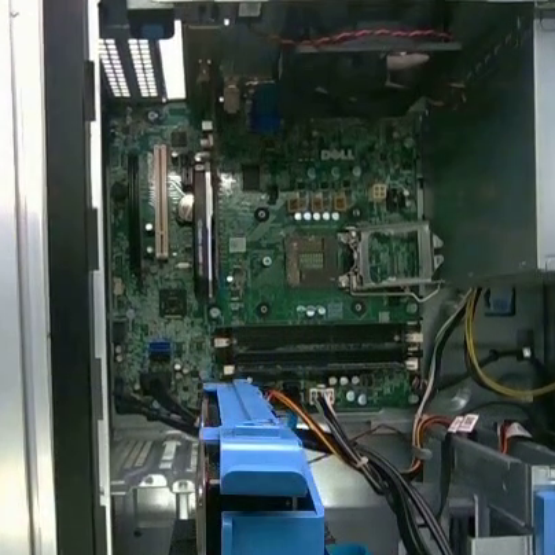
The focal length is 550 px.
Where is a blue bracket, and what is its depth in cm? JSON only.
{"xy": [271, 543], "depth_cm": 11.1}
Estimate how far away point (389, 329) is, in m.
0.43
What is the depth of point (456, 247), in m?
0.38
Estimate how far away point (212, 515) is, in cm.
11.6
